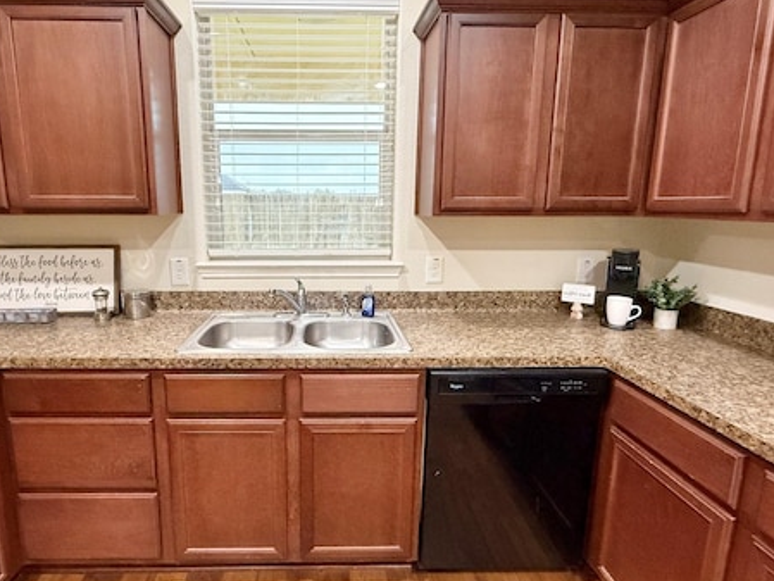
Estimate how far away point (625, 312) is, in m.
1.928
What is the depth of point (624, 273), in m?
1.981
